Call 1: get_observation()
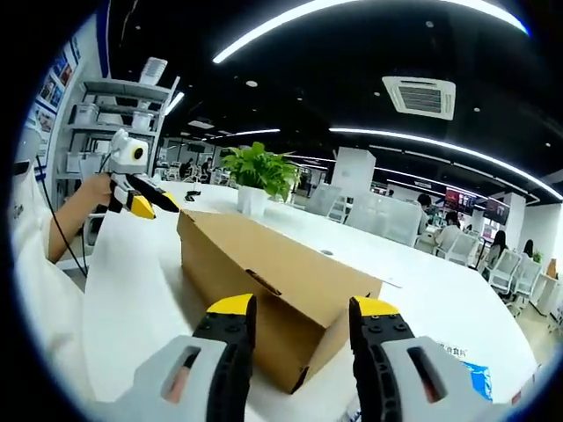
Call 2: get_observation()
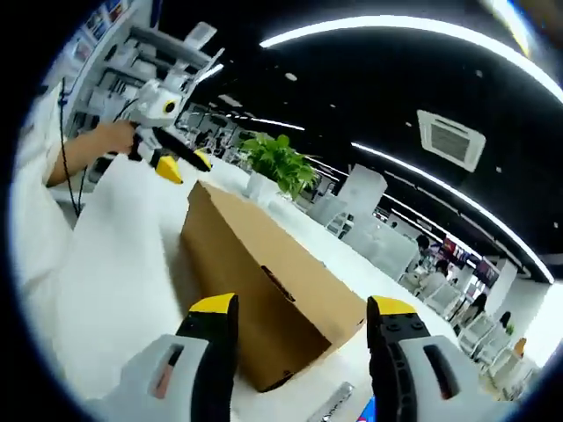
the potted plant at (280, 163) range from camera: 77.7 cm
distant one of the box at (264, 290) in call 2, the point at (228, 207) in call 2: the point at (228, 207) in call 2
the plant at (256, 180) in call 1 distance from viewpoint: 78.9 cm
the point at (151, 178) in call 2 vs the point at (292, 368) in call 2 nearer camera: the point at (292, 368) in call 2
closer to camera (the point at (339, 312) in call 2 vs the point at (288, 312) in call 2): the point at (288, 312) in call 2
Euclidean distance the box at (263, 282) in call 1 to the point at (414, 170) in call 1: 584.9 cm
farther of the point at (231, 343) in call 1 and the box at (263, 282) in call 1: the box at (263, 282) in call 1
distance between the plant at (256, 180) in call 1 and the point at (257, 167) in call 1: 5.8 cm
